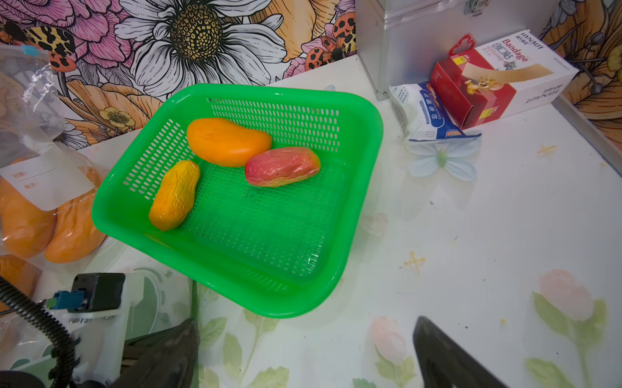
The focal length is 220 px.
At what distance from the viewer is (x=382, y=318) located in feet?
0.825

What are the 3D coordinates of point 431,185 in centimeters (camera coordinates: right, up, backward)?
(17.6, 2.2, -30.3)

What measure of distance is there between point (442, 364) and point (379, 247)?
0.708 feet

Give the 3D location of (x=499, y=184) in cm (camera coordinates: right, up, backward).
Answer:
(25.4, 2.3, -28.4)

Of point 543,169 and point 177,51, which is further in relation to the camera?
point 177,51

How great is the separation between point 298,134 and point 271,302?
246mm

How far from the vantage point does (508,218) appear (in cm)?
26.5

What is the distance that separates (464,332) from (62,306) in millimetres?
377

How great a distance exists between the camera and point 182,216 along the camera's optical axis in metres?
0.357

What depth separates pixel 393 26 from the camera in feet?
1.017

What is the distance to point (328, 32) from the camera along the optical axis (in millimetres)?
434

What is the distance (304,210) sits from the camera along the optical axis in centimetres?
32.6

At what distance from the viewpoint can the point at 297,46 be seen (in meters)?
0.445

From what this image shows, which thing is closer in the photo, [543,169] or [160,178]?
[543,169]

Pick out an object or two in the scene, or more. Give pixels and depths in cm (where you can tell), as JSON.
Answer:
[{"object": "green mesh basket", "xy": [361, 188]}, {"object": "smooth orange mango", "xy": [228, 142], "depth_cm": 35.0}]

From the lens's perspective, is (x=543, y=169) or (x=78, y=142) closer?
(x=543, y=169)

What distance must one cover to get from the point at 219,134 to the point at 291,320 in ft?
0.923

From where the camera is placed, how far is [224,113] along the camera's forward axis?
0.387m
